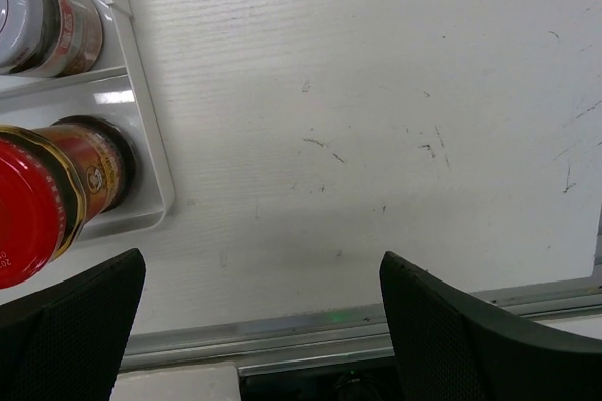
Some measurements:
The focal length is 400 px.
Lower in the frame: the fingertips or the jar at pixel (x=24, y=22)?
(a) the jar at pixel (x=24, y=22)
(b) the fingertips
(b) the fingertips
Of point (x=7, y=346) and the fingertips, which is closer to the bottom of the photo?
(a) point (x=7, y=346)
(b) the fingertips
(a) point (x=7, y=346)
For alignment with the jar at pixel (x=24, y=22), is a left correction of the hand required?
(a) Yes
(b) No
(a) Yes
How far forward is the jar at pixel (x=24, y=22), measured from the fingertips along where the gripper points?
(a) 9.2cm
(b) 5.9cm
(a) 9.2cm
